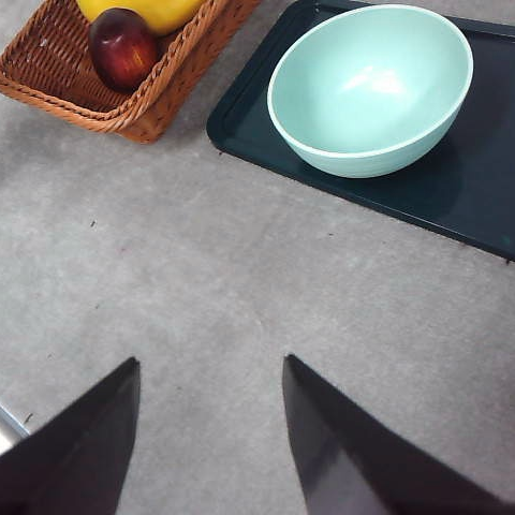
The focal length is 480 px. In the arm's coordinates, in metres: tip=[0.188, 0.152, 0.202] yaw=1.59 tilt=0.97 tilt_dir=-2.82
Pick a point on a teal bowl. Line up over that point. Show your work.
Teal bowl: at (370, 86)
Spot straight below the gripper: (337, 465)
Gap right in the picture ≈ 0.060 m
Gap up in the picture ≈ 0.256 m
Picture right, in the arm's axes = (cos(yaw), sin(yaw)) = (cos(1.59), sin(1.59)) = (-0.019, 1.000)
Picture up, in the arm's axes = (-sin(yaw), cos(yaw)) = (-1.000, -0.019)
Move = gap right × picture right + gap up × picture up = 0.060 × (-0.019, 1.000) + 0.256 × (-1.000, -0.019) = (-0.257, 0.055) m
Goal = tip + move = (0.188, 0.152) + (-0.257, 0.055) = (-0.069, 0.207) m
Length of the move = √((-0.257)² + 0.055²) = 0.263 m
Lined up to begin with (within 0.02 m)? 0.263 ≥ 0.02, so no
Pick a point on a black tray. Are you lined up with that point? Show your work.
Black tray: at (473, 192)
Spot straight below the gripper: (337, 465)
Gap right in the picture ≈ 0.104 m
Gap up in the picture ≈ 0.153 m
Picture right, in the arm's axes = (cos(yaw), sin(yaw)) = (cos(1.59), sin(1.59)) = (-0.019, 1.000)
Picture up, in the arm's axes = (-sin(yaw), cos(yaw)) = (-1.000, -0.019)
Move = gap right × picture right + gap up × picture up = 0.104 × (-0.019, 1.000) + 0.153 × (-1.000, -0.019) = (-0.155, 0.101) m
Goal = tip + move = (0.188, 0.152) + (-0.155, 0.101) = (0.033, 0.253) m
Length of the move = √((-0.155)² + 0.101²) = 0.185 m
Lined up (within 0.02 m)? 0.185 ≥ 0.02, so no
